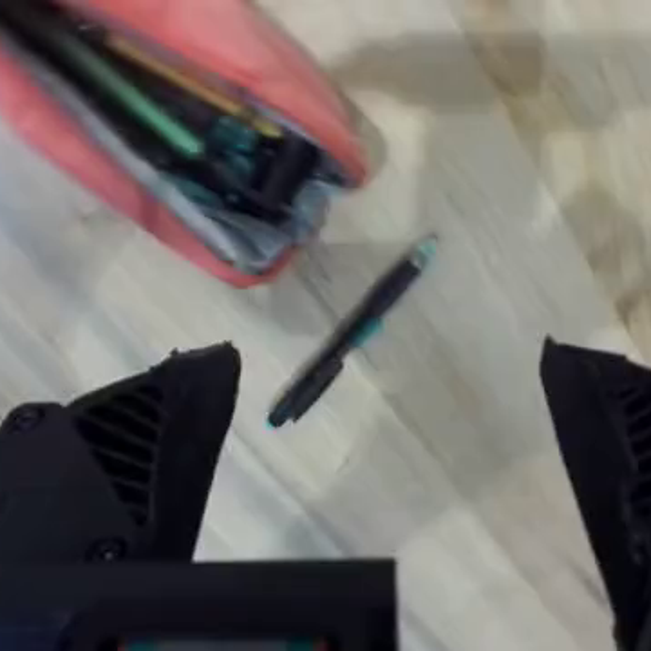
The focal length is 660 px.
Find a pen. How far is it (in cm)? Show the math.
Position in the image: (360, 324)
Endpoints: (272, 426), (436, 238)
Span in the image = √((436 - 272)² + (426 - 238)²) = 249 px
Actual span ≈ 14.3 cm
Depth = focal length · actual span / span in the image = 660 · 14.3 / 249 = 37.9 cm
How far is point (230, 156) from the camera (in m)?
0.308
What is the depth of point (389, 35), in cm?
31.2
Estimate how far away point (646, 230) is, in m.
0.349
